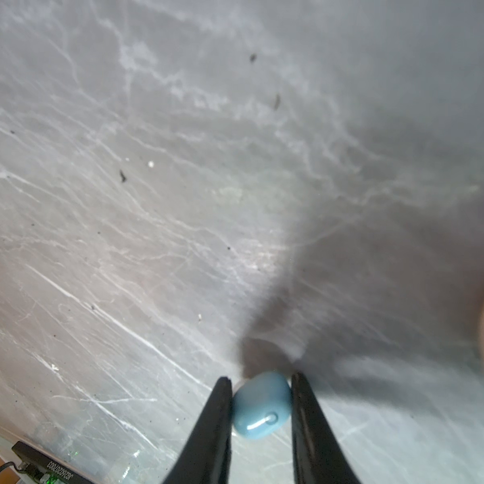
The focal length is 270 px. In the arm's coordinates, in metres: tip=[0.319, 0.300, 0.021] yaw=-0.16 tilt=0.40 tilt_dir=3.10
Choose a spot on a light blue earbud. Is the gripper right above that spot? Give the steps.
Light blue earbud: pixel (263, 404)
Going straight down, the gripper lands at: (258, 388)
Error right in the picture ≈ 0.004 m
Error up in the picture ≈ 0.005 m, after correcting for the viewing angle (in raw pixels, the point is below the landing spot)
Picture right, in the arm's axes = (cos(yaw), sin(yaw)) = (cos(-0.16), sin(-0.16)) = (0.987, -0.159)
Picture up, in the arm's axes = (-sin(yaw), cos(yaw)) = (0.159, 0.987)
Move = error right * picture right + error up * picture up = 0.004 * (0.987, -0.159) + 0.005 * (0.159, 0.987) = (0.005, 0.004) m
New position = tip + move = (0.319, 0.300) + (0.005, 0.004) = (0.324, 0.304) m
Distance to move = sqrt(0.005^2 + 0.004^2) = 0.006 m
Lined up (within 0.02 m)? 0.006 < 0.02, so yes
